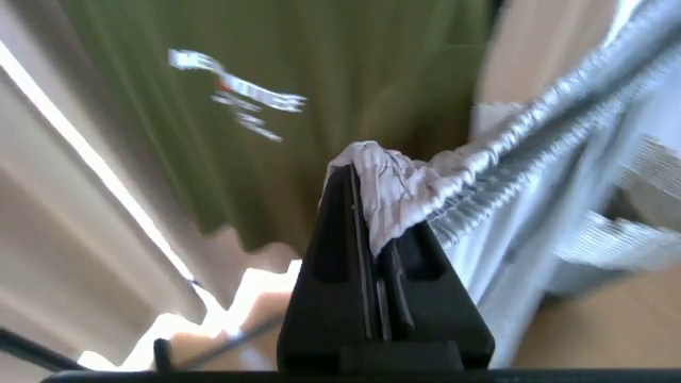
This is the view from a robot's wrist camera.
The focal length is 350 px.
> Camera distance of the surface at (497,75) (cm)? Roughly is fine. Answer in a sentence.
That's 80 cm.
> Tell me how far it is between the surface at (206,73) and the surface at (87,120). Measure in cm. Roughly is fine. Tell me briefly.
roughly 21 cm
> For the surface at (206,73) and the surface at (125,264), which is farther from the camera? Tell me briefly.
The surface at (125,264), by depth.
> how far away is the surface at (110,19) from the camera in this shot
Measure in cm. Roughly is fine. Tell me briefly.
Looks like 34 cm.
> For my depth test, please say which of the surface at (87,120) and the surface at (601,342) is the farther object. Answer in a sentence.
The surface at (601,342) is farther.
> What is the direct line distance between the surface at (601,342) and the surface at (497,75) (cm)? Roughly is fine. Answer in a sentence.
The distance is about 73 cm.
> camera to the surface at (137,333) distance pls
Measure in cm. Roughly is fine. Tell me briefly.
Roughly 86 cm.
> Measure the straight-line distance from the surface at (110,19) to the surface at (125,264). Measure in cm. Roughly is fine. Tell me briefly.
Close to 52 cm.
